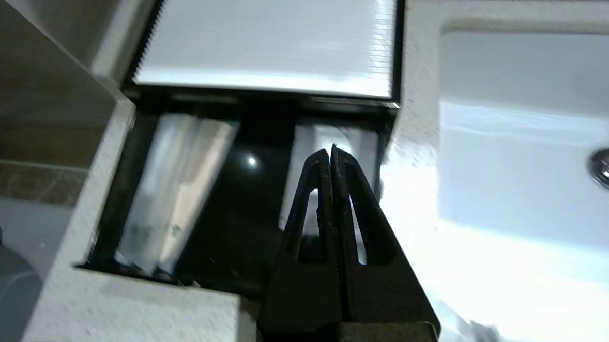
<question>How far do you reckon the point at column 548, row 232 is from the point at column 476, row 173?
(1) 179 mm
(2) 101 mm</question>
<answer>2</answer>
<question>Tell me the distance from the viewpoint to the point at column 484, row 228.
(1) 191 mm
(2) 399 mm</question>
<answer>2</answer>
<question>Tell me the distance between the camera and the point at column 363, row 43.
(1) 161 mm
(2) 103 mm
(3) 253 mm
(4) 397 mm</question>
<answer>3</answer>
<question>Work out how far the point at column 363, row 43 is from the point at column 484, row 228.
(1) 278 mm
(2) 1156 mm
(3) 2358 mm
(4) 567 mm</question>
<answer>1</answer>
